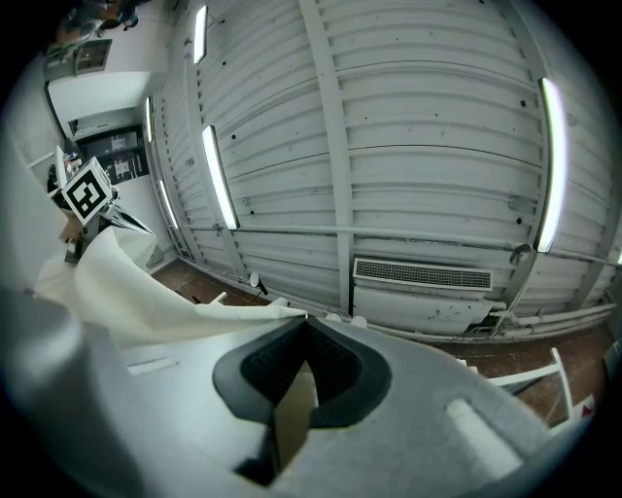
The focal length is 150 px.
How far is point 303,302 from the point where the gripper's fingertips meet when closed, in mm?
1850

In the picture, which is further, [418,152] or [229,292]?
[229,292]

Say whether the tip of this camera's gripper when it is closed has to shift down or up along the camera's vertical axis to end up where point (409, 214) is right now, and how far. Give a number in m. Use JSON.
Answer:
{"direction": "up", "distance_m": 0.317}

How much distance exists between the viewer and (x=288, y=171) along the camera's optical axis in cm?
139.1

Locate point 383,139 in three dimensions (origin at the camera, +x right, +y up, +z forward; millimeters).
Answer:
(584, 817, 906)

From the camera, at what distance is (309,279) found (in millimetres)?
1984

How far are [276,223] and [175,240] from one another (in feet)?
13.996

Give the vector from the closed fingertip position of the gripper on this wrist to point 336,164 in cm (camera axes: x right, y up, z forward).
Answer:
(22.8, 66.4, 90.4)

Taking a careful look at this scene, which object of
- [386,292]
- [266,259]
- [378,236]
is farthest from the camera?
[266,259]

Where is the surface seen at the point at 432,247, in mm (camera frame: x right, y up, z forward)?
(1137, -14, 1090)

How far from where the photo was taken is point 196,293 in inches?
92.52

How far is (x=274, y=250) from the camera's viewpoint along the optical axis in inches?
80.30

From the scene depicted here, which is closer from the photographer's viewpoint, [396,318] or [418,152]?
[418,152]

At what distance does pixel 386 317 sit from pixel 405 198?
1.120 metres

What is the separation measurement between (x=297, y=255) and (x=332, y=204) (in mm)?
820

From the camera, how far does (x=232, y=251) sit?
2.421 m

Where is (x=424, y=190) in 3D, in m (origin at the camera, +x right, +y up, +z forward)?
(0.920, 0.440, 0.934)

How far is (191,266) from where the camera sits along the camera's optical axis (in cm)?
339.2

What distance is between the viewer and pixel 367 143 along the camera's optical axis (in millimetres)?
971

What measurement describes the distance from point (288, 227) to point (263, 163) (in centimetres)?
76.1

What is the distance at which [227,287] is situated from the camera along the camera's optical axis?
2.456 meters

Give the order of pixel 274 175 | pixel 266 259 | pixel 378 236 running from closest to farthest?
pixel 378 236, pixel 274 175, pixel 266 259

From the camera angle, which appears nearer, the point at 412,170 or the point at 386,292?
the point at 412,170

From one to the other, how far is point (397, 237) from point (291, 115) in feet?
4.961

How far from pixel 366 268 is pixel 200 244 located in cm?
385.8

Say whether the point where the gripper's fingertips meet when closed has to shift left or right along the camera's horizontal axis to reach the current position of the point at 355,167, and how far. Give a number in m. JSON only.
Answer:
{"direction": "right", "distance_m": 0.407}

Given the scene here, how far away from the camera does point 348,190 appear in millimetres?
1116
